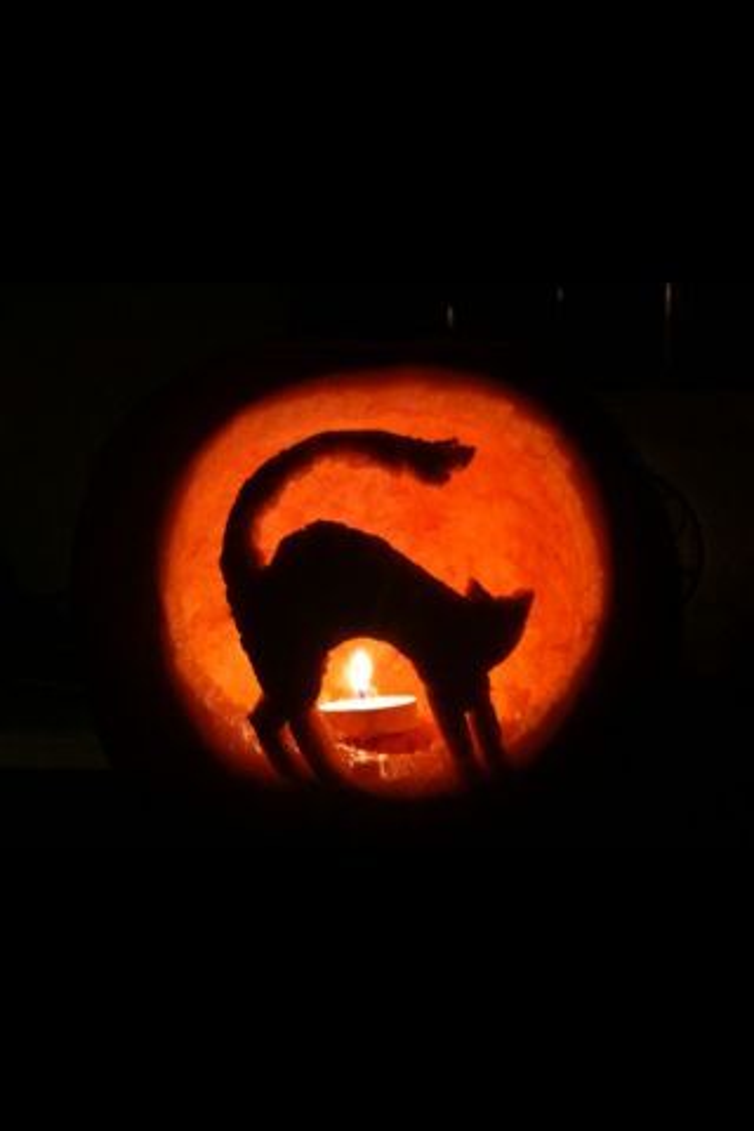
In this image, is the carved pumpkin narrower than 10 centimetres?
no

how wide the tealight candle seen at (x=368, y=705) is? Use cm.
3.8 centimetres

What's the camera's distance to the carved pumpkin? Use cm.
87.6 centimetres

